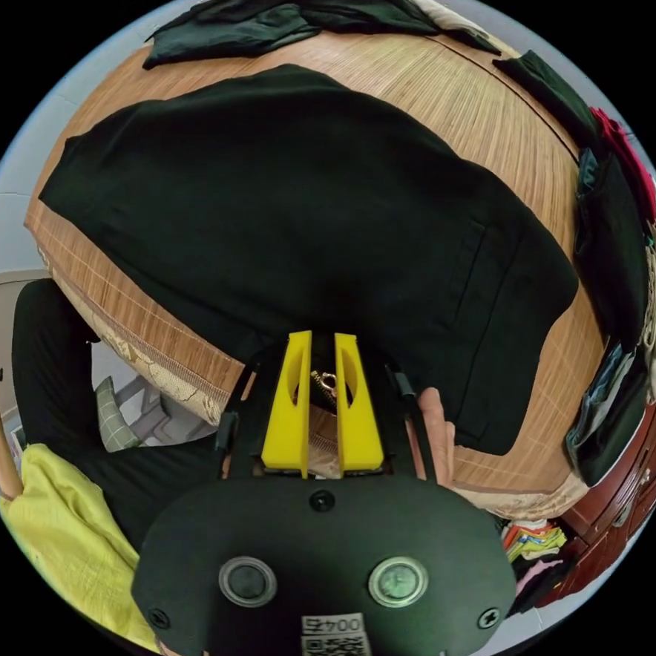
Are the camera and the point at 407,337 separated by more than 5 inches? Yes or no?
yes
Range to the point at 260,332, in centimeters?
21.9 centimeters
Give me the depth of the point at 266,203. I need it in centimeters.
19.5 centimeters
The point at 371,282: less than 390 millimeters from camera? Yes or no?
yes
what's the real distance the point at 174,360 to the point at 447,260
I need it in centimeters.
35.7 centimeters
